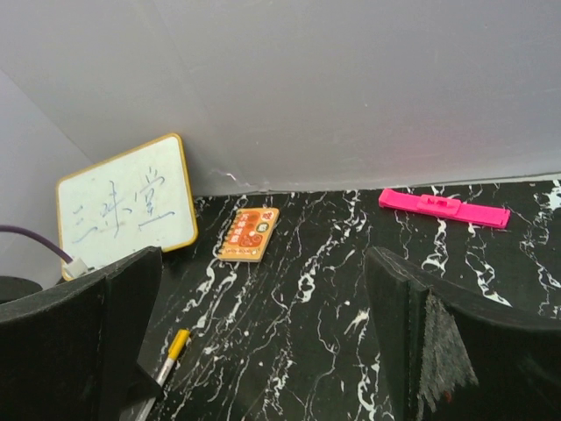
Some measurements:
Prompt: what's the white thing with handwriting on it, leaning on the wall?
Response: It's a small whiteboard with a yellow frame.

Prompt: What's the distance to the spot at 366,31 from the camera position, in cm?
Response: 39.1cm, roughly.

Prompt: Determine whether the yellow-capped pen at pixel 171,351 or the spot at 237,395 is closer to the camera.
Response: The closer one is the spot at 237,395.

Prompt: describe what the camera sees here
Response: Two dark gripper fingers over a black marbled surface with a few small items on it, including a pink strip, an orange packet and a small whiteboard, against a plain grey wall.

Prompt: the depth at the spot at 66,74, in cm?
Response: 61.9cm from the camera.

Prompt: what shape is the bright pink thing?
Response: It's a long, thin, flat strip with a small raised part in the middle.

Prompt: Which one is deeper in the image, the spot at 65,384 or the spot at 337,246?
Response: The spot at 337,246 sits farther back.

